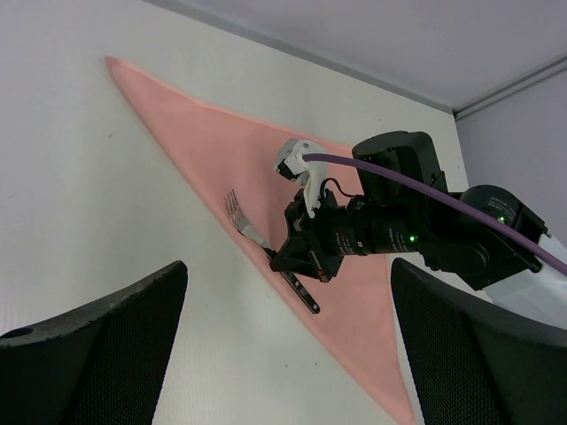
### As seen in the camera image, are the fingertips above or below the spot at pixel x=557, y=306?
Above.

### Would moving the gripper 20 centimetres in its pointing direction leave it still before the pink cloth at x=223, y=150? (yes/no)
Yes.

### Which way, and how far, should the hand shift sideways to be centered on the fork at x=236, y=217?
6.6 centimetres to the left.

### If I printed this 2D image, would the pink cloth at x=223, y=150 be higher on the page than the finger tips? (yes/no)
Yes.

